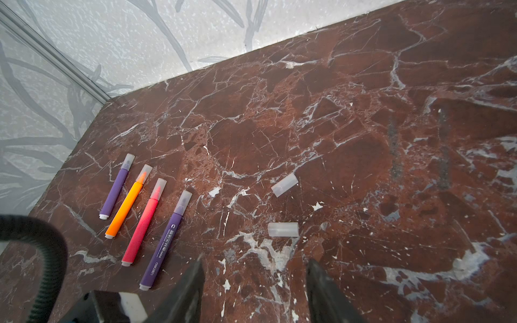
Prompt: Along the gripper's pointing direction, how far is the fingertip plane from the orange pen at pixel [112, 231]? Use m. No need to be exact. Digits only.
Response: 0.17

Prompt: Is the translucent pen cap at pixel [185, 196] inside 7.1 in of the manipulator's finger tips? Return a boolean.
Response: False

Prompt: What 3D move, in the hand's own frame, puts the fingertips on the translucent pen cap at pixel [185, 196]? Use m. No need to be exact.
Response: left: 0.11 / down: 0.09 / forward: 0.18

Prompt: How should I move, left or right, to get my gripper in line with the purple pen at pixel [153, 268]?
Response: left

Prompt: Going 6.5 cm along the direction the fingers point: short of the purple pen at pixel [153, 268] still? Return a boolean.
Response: True

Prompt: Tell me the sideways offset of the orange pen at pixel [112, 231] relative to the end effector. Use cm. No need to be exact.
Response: left: 25

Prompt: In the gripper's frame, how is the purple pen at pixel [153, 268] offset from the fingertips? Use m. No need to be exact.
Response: left: 0.14 / down: 0.15 / forward: 0.10

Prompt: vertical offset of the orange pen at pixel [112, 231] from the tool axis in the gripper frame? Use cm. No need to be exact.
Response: down: 15

